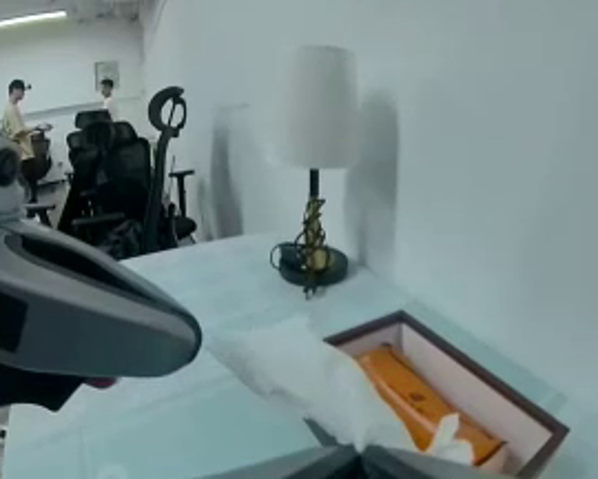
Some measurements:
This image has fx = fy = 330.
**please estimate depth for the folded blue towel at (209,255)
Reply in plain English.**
This photo doesn't show any folded blue towel.

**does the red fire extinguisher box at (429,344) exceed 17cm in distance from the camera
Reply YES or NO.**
I'd need a view that shows the red fire extinguisher box, and this one doesn't.

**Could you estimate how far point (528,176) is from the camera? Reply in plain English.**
Estimated at 33.2cm.

